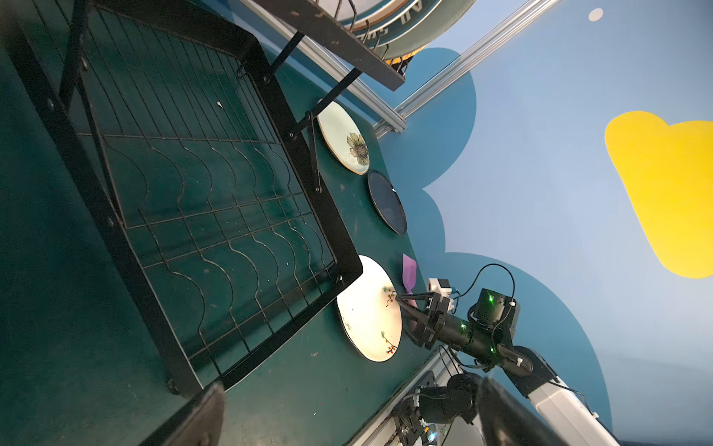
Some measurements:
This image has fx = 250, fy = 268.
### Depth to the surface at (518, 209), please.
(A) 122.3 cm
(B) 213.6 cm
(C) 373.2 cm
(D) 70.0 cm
(D)

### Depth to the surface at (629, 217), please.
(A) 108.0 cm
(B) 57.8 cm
(B)

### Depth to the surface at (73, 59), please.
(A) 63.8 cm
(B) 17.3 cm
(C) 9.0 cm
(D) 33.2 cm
(B)

